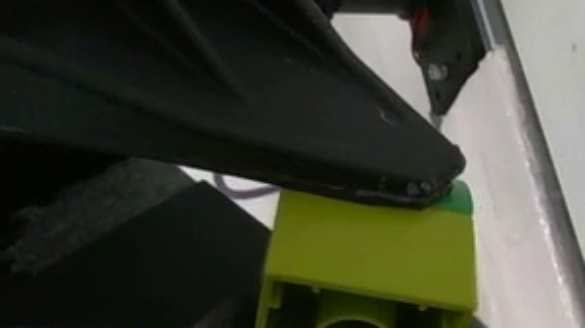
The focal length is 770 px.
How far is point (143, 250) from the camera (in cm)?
16.5
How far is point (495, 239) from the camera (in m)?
0.444
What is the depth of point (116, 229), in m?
0.167
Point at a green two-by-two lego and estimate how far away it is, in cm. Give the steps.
Location: (368, 286)
Edges: (265, 273), (474, 305)
Apparent span = √((474 - 265)² + (305 - 273)²) = 211 px
Actual span ≈ 3.0 cm
Distance = focal length · actual span / apparent span = 770 · 3.0 / 211 = 10.9 cm
